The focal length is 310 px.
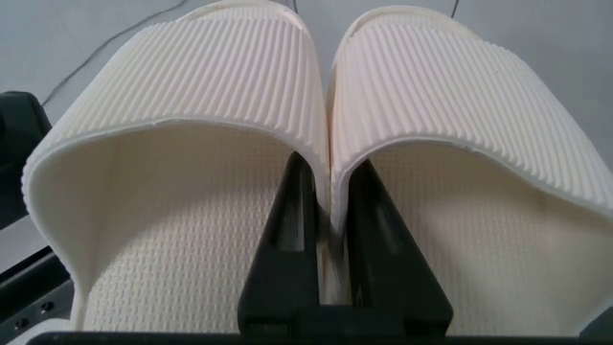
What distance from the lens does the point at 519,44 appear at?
1.114ft

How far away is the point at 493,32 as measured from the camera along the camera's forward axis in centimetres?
35.3

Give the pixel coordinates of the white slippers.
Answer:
(192,193)
